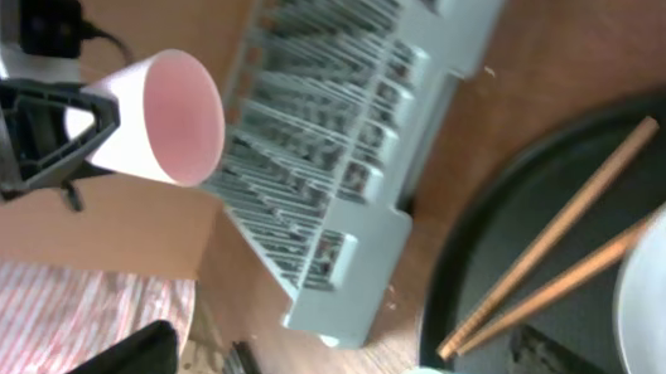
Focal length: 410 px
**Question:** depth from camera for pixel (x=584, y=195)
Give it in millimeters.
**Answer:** Its depth is about 289mm.

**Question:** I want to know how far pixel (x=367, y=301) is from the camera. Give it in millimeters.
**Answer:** Depth: 438mm.

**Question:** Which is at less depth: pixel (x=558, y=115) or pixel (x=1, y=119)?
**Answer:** Pixel (x=1, y=119) is nearer.

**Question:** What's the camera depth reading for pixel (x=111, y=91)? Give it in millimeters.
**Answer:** Roughly 245mm.

